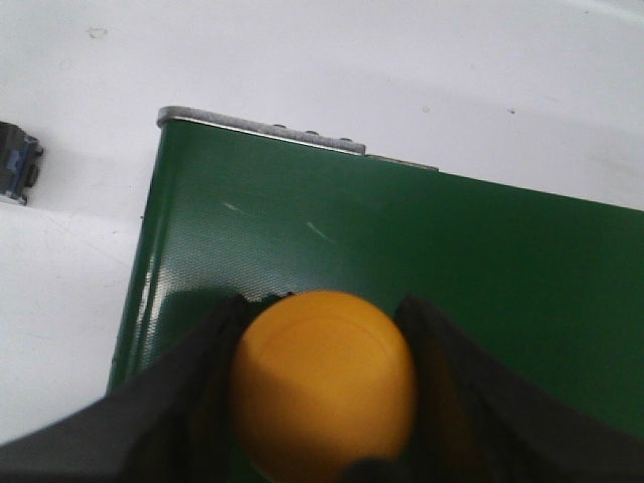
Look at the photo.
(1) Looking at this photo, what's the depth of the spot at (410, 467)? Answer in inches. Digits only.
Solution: 4.4
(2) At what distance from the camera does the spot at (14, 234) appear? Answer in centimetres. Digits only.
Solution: 23.0
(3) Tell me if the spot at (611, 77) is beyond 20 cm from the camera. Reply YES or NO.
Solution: YES
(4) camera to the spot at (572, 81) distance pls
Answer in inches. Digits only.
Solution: 12.4
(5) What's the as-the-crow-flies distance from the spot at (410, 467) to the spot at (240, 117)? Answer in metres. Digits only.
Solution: 0.199
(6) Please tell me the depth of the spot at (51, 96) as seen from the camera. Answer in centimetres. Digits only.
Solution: 24.5
